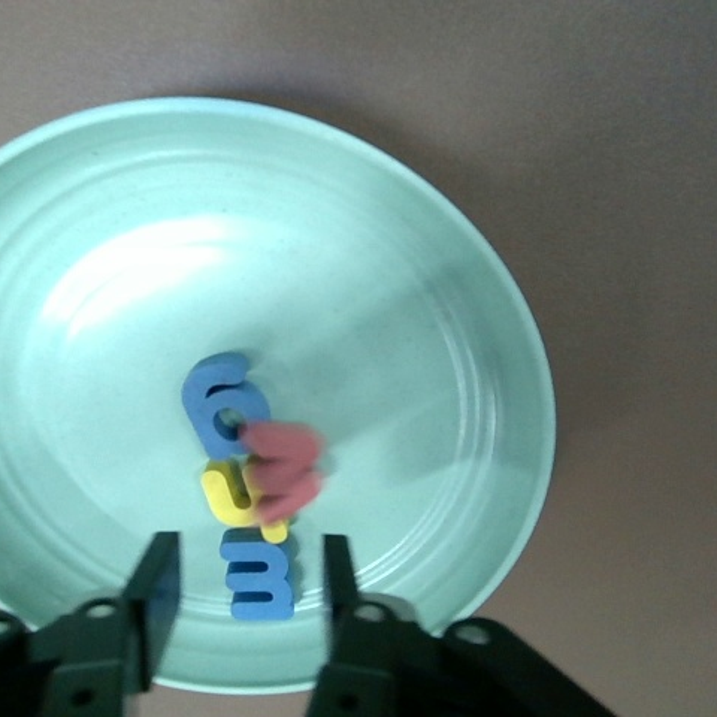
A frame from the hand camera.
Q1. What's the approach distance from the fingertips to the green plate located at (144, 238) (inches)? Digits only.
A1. 0.5

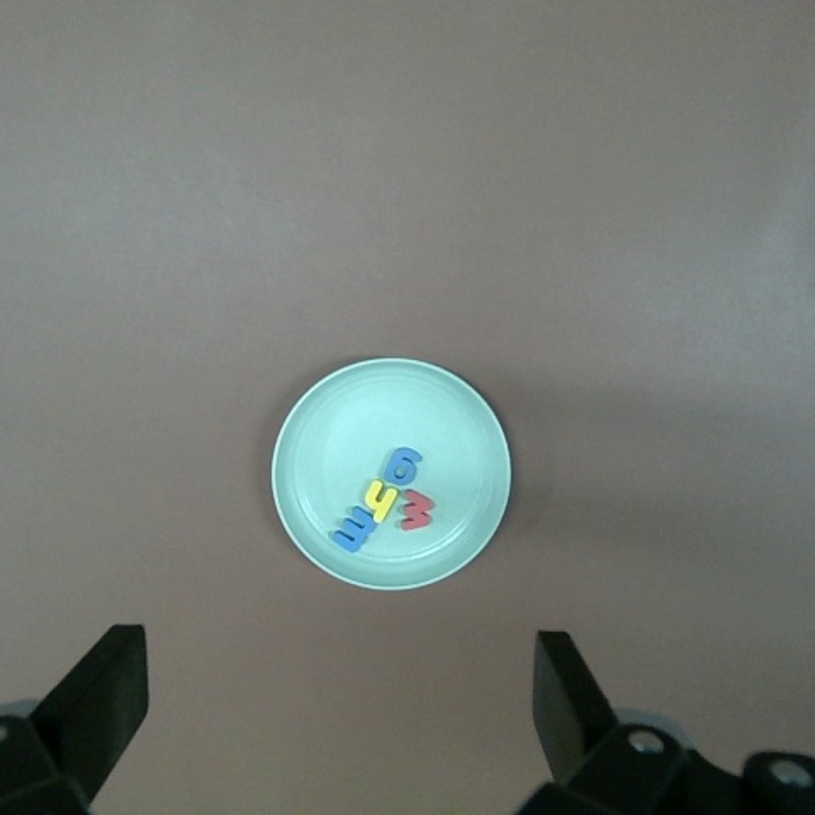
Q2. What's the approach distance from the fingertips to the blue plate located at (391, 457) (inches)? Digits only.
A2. 16.0

